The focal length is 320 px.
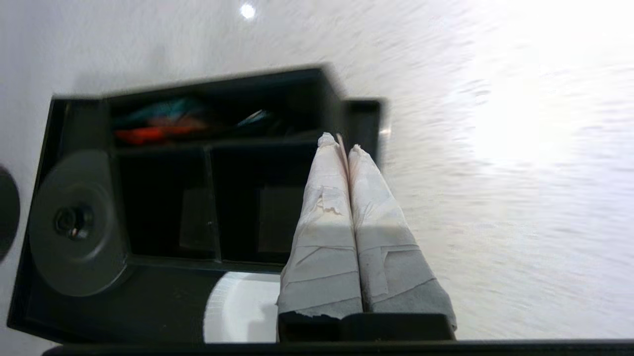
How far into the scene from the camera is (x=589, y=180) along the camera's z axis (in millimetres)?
208

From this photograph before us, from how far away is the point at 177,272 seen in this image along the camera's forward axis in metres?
0.29

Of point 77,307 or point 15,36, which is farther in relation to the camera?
point 15,36

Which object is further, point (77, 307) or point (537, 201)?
point (77, 307)

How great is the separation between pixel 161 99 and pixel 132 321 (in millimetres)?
217

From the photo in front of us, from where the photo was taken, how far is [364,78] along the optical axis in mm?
267

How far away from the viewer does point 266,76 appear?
0.18m

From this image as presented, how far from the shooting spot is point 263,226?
259 mm

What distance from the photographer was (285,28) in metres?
0.29

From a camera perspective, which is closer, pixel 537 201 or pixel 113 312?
pixel 537 201

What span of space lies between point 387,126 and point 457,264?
0.12 metres

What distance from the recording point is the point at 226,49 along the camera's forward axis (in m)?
0.31

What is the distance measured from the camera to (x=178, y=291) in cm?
28.7

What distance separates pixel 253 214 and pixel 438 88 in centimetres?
17.4

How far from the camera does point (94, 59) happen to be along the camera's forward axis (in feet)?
1.17

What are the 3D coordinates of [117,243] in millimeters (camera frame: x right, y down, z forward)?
(-184, 58, 288)

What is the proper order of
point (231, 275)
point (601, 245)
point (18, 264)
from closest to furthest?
1. point (601, 245)
2. point (231, 275)
3. point (18, 264)

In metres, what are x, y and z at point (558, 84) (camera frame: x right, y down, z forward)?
(0.167, -0.066, 0.220)

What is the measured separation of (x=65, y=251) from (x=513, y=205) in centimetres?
39.0

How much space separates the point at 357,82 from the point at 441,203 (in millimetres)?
120

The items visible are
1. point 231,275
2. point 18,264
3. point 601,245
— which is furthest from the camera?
point 18,264

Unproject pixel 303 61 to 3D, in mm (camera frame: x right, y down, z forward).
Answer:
(-14, -106, 286)

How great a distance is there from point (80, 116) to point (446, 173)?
37.4 cm
